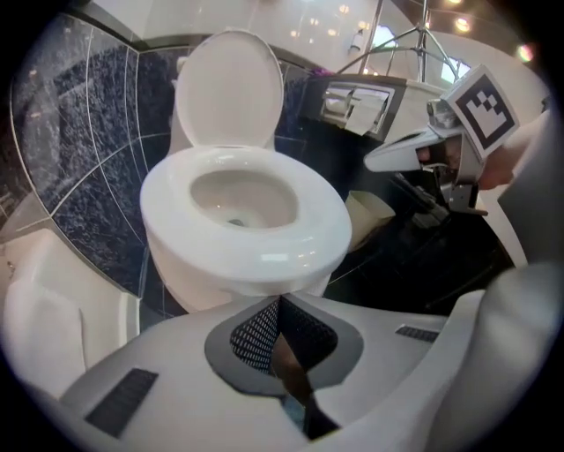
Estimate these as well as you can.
Measured from the camera, is point (386, 161) farther than point (219, 124)? Write 1 for yes and 0 for no.
0

Measured from the camera, is point (236, 128) farther than point (187, 135)? Write 1 for yes and 0 for no.
1

Measured from the camera, is point (354, 125) farther than point (330, 136)? Write 1 for yes and 0 for no.
0

Point (256, 110) is less than 640 mm from camera, true? Write 1 for yes and 0 for no.
1

In three-dimensional space, how far apart are point (236, 128) and point (386, 161)?
443 mm

How far are point (219, 124) and point (187, 135) from each other?
108 mm

